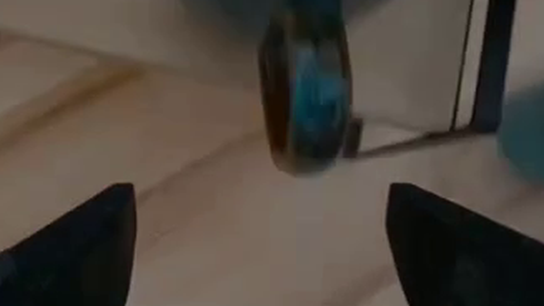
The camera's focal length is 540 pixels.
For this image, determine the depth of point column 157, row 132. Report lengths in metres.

0.370

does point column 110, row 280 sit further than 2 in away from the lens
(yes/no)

yes

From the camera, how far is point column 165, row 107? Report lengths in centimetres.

37.2

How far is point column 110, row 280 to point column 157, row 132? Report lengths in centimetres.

28.9

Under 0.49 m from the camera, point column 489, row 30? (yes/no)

yes

